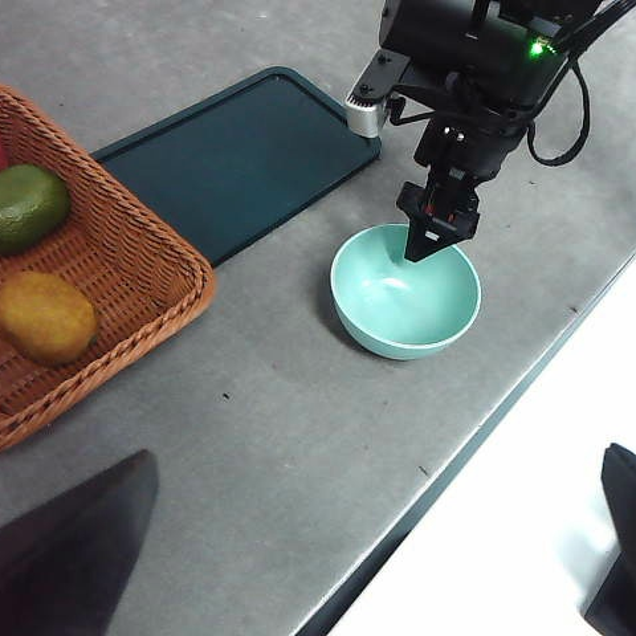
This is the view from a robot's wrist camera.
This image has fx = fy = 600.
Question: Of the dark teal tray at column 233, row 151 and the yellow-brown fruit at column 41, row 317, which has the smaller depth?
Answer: The yellow-brown fruit.

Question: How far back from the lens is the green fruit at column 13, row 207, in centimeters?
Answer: ~44.1 cm.

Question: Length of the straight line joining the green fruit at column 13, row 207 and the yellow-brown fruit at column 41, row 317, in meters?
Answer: ~0.099 m.

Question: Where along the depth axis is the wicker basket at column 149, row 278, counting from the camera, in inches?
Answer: ~18.2 in.

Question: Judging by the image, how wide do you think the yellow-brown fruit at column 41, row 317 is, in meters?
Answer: ~0.069 m.

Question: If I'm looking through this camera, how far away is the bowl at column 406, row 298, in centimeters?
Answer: ~51.8 cm.

